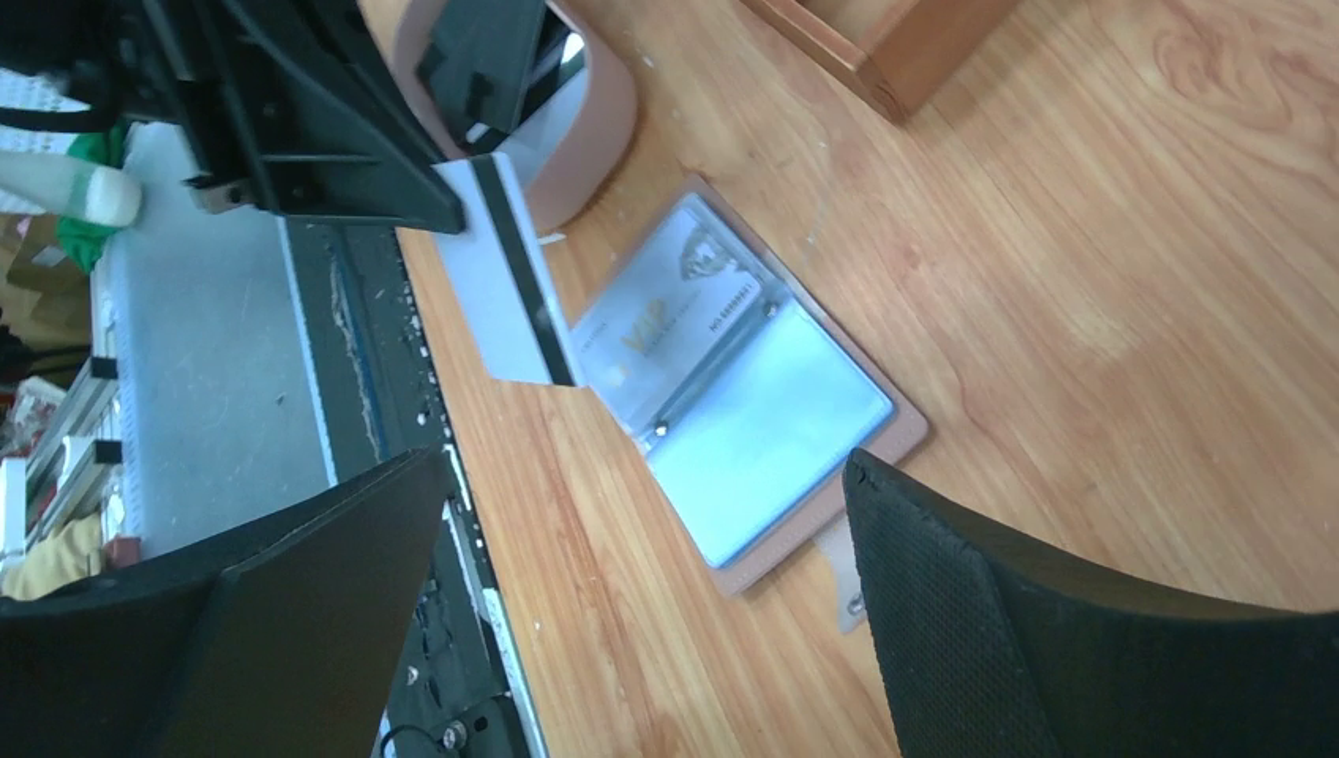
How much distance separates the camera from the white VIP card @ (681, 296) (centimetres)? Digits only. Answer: 29.2
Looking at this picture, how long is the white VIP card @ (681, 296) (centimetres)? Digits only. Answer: 9.4
